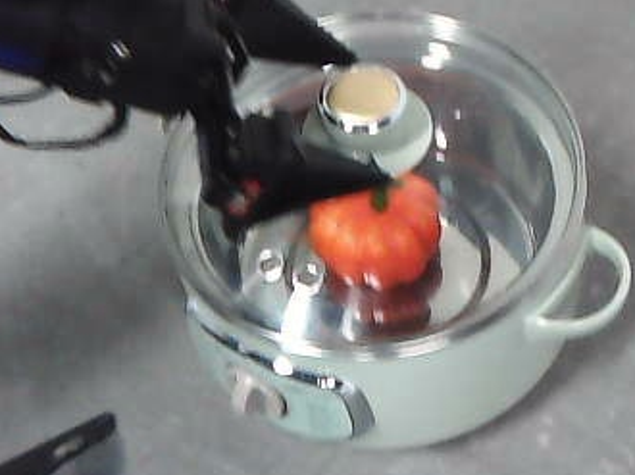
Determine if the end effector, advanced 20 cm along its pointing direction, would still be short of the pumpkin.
yep
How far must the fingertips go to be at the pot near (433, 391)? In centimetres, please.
32.9 cm
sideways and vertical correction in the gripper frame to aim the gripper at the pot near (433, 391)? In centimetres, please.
0.3 cm to the right / 15.4 cm down
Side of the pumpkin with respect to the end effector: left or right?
left
